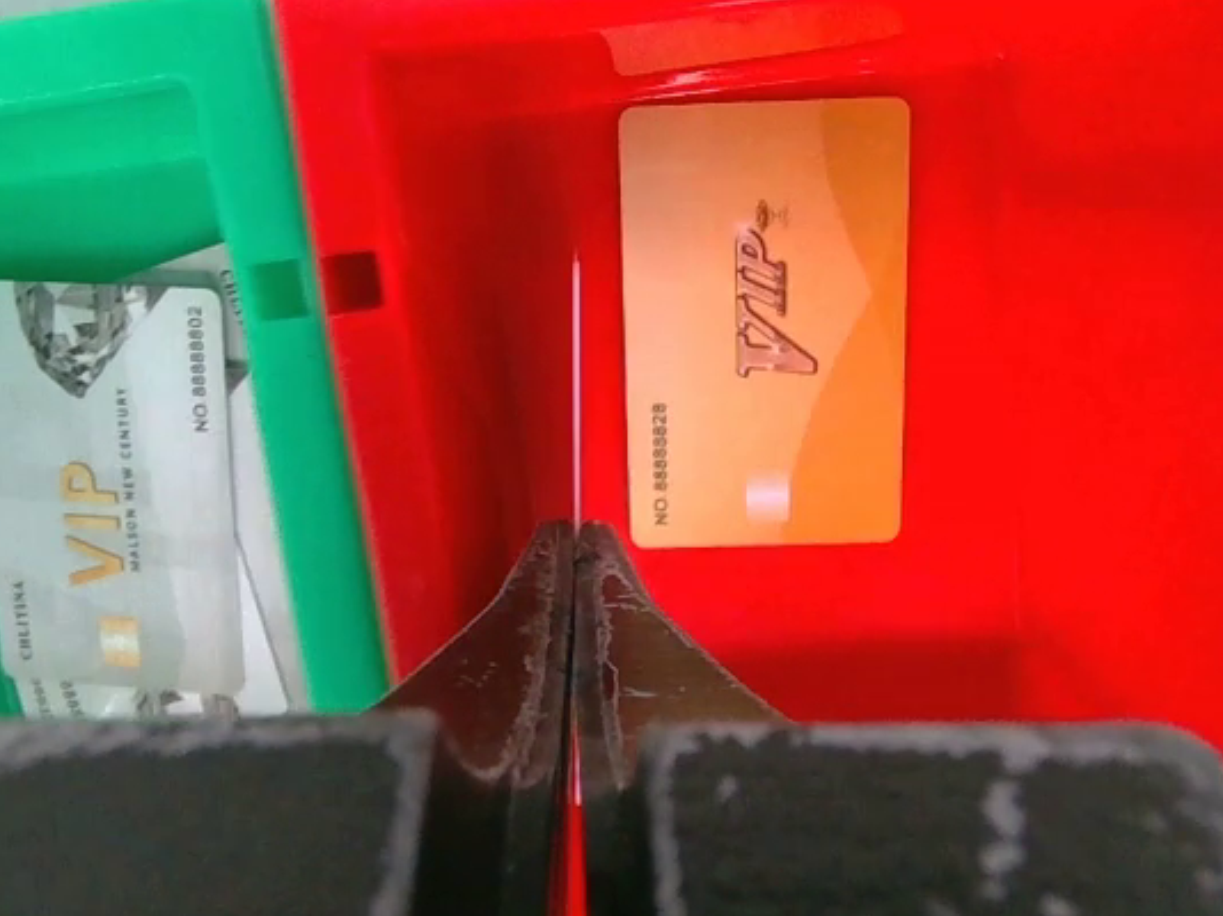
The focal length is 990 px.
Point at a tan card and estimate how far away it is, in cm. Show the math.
Pixel: (761, 182)
Opposite edges: (764, 104), (764, 543)
Span in pixels = 543 − 104 = 439 px
Real span ≈ 8.4 cm
Depth = focal length × real span ÷ span in pixels = 990 × 8.4 ÷ 439 = 18.9 cm
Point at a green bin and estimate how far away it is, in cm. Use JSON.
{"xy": [51, 147], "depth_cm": 17.9}
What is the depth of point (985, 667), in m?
0.198
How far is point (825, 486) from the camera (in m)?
0.194
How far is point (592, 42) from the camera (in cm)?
14.0
